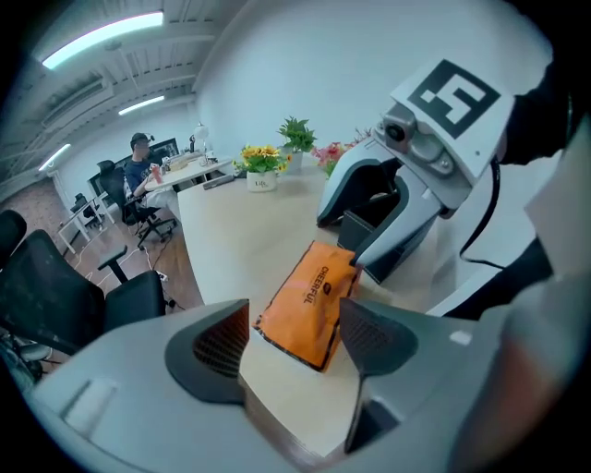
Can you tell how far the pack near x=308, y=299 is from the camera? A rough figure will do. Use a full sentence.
In this image, the depth of the pack near x=308, y=299 is roughly 13 cm.

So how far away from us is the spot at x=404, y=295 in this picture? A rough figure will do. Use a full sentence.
The estimated depth of the spot at x=404, y=295 from the camera is 21 cm.

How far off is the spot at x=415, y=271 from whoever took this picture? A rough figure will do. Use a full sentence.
The camera is separated from the spot at x=415, y=271 by 24 cm.

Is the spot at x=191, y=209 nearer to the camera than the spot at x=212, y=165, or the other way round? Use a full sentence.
Looking at the spot at x=212, y=165 and the spot at x=191, y=209, the camera sits closer to the spot at x=191, y=209.

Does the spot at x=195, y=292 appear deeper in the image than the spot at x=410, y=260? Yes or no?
yes

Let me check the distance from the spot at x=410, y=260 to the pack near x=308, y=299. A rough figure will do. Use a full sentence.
The segment joining the spot at x=410, y=260 and the pack near x=308, y=299 has a length of 28 cm.

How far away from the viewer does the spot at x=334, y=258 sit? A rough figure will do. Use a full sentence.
The distance between the lens and the spot at x=334, y=258 is 17 cm.

